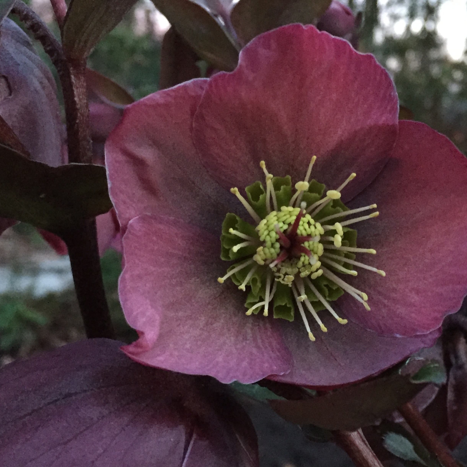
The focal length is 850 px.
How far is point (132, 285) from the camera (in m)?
0.143
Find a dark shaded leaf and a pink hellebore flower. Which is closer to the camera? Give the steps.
Dark shaded leaf: pixel (350, 403), depth ≈ 14.5 cm
Pink hellebore flower: pixel (290, 220), depth ≈ 17.2 cm
Compare the depths: 14.5 < 17.2
Answer: dark shaded leaf
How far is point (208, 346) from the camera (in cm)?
14.9
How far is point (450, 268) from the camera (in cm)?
15.8
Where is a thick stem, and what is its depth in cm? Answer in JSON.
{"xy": [88, 278], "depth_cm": 17.7}
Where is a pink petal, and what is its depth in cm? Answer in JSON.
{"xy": [420, 236], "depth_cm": 16.3}
